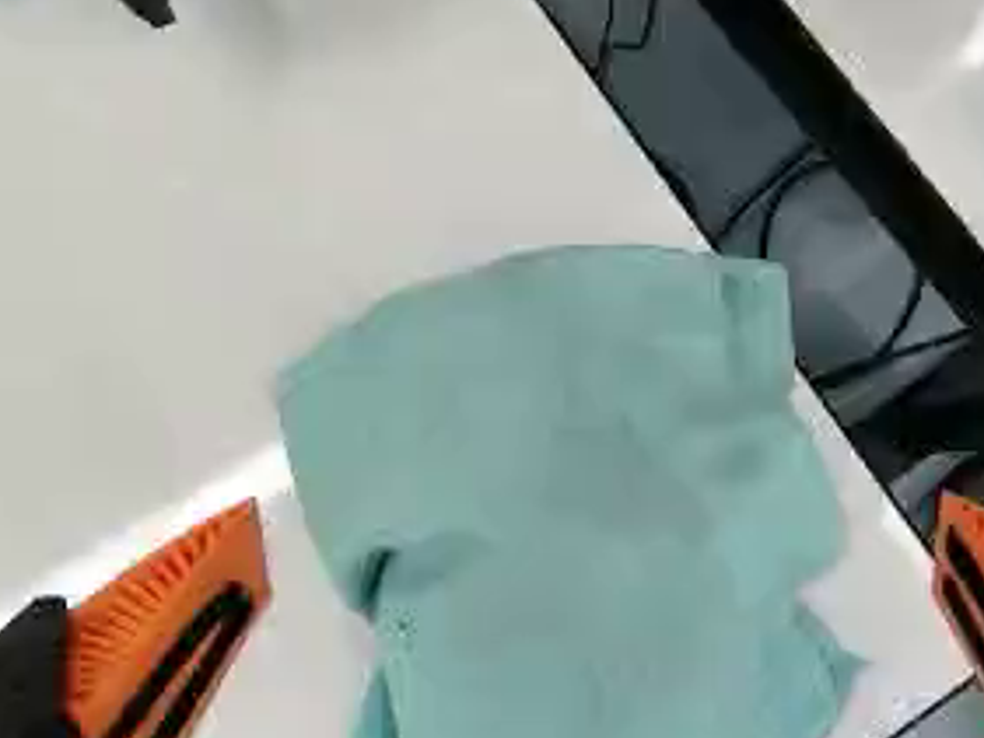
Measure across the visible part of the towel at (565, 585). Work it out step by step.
Physical size ≈ 17.0 cm
Edges: (371, 624), (842, 530)
Size in the image = √((842 − 371)² + (624 − 530)²) = 480 px
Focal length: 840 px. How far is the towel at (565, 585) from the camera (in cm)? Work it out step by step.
Distance from the camera = focal length × physical size / size in the image = 840 × 17.0 / 480 = 29.8 cm
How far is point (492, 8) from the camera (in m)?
0.36
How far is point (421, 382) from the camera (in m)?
0.32
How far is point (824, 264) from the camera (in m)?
1.10
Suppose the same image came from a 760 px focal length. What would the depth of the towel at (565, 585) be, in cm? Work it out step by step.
Distance from the camera = focal length × physical size / size in the image = 760 × 17.0 / 480 = 26.9 cm
